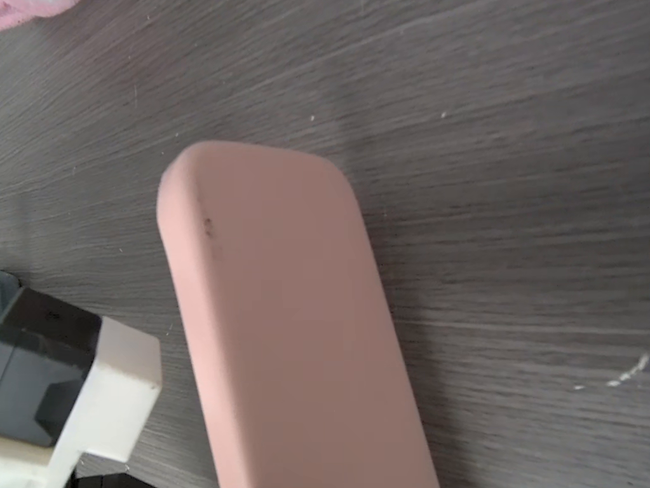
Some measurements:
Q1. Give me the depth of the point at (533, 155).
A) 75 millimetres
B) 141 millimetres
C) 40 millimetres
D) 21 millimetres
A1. B

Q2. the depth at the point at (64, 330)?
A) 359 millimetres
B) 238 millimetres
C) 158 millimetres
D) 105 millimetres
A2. D

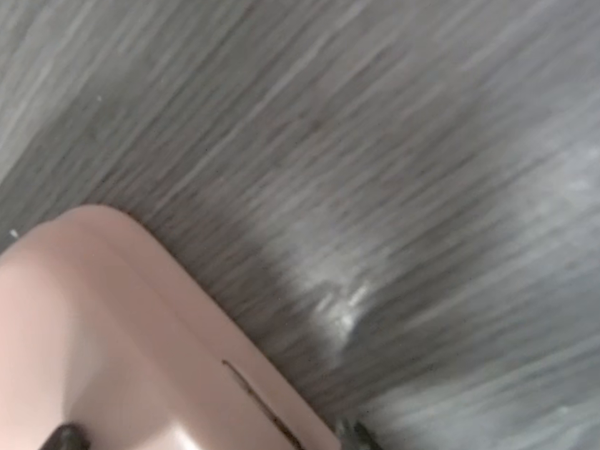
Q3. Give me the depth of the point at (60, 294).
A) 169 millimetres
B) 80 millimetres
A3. B

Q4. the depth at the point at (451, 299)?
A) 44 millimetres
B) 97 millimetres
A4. B

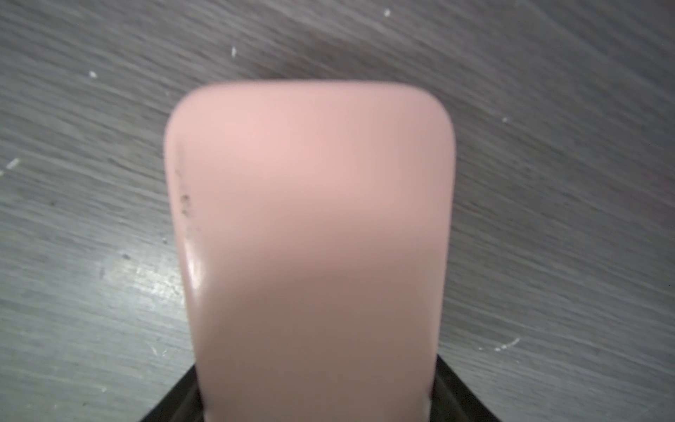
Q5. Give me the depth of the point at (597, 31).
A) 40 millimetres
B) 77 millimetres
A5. B

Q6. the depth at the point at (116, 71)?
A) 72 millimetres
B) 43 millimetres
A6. A

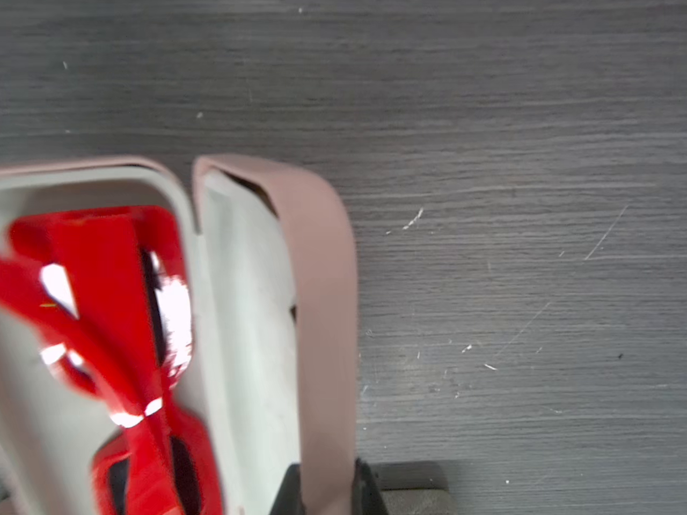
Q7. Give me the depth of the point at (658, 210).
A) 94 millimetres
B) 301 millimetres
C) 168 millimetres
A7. C

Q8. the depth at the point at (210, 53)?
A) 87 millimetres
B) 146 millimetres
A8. B

